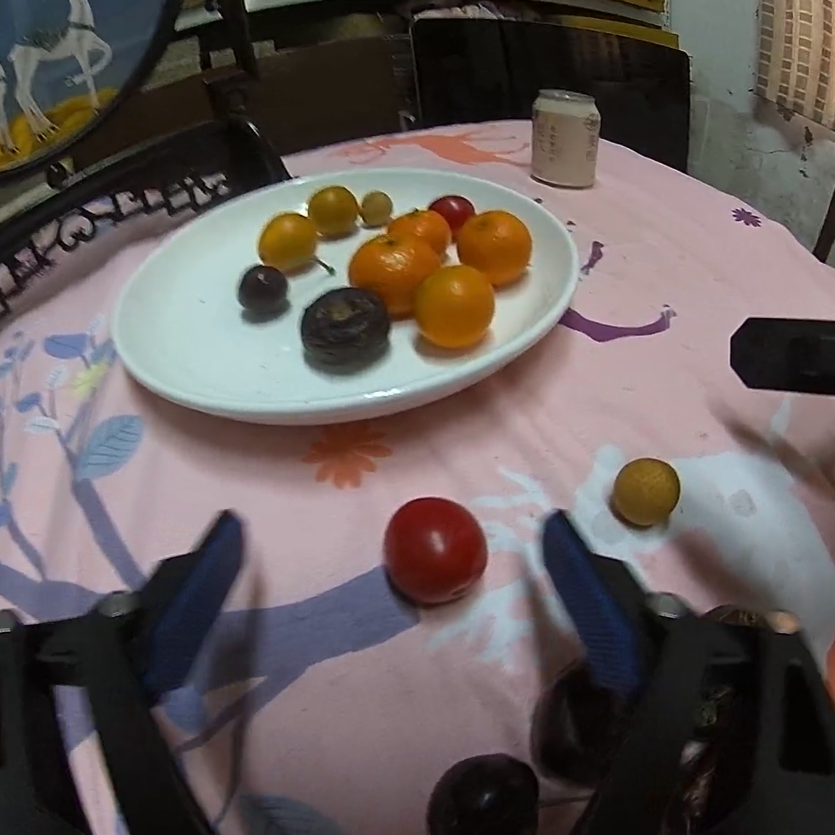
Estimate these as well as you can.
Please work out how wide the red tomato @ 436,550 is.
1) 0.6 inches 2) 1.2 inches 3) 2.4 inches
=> 2
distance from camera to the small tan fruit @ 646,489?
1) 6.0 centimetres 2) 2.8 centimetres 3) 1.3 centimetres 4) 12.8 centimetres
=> 4
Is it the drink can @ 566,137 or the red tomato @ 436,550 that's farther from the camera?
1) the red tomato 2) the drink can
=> 2
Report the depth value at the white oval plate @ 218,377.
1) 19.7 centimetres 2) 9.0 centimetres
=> 1
